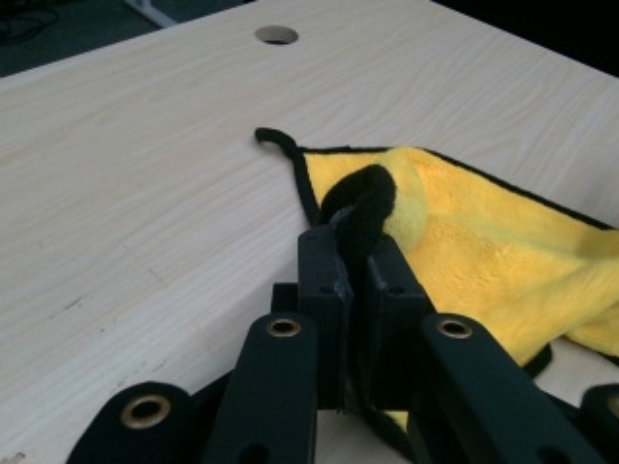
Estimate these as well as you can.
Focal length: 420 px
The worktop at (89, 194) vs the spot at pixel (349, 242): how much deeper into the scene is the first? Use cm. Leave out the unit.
19.6
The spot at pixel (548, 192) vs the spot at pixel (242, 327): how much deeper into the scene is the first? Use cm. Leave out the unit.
10.3
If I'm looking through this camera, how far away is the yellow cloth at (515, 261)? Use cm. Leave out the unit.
24.3
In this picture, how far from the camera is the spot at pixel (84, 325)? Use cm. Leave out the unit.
23.0
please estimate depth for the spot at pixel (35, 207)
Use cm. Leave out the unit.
28.1
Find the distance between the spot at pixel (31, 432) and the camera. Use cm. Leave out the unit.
19.3
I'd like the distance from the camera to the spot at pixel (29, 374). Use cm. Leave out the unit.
21.0
